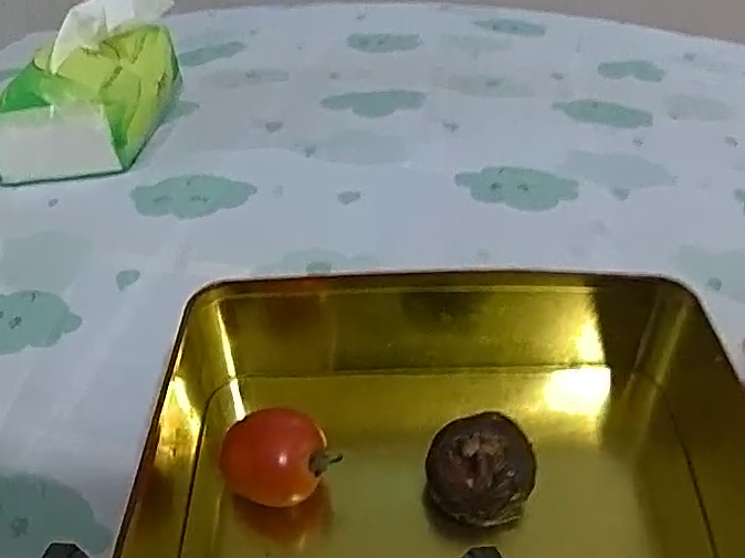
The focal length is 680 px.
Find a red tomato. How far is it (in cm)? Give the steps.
Pixel: (275, 455)
Edges: (232, 488), (318, 427)
Span in pixels = sqrt((318 - 232)^2 + (488 - 427)^2) = 105 px
Actual span ≈ 3.3 cm
Depth = focal length * actual span / span in pixels = 680 * 3.3 / 105 = 21.4 cm
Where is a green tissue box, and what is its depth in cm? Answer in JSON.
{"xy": [79, 120], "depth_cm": 37.0}
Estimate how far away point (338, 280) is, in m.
0.222
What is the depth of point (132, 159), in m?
0.397
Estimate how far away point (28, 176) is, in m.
0.399
